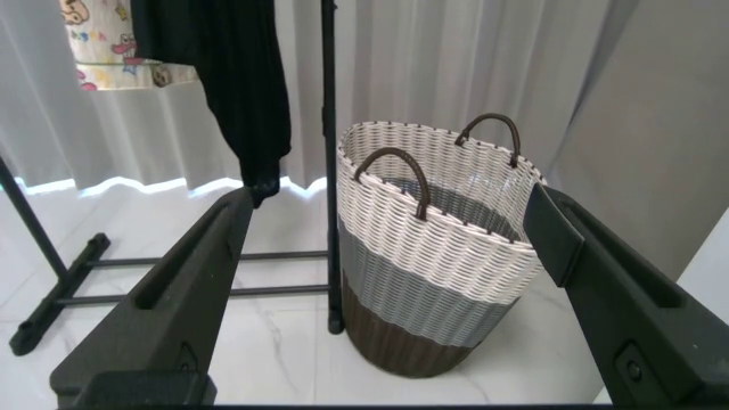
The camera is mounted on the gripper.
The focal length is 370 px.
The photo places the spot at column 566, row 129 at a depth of 153.7 centimetres.
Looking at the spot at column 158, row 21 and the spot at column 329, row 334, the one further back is the spot at column 329, row 334.
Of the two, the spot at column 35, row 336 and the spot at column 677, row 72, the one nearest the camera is the spot at column 35, row 336.
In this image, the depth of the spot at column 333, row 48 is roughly 73.8 centimetres.
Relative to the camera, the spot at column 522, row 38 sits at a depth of 132.8 centimetres.
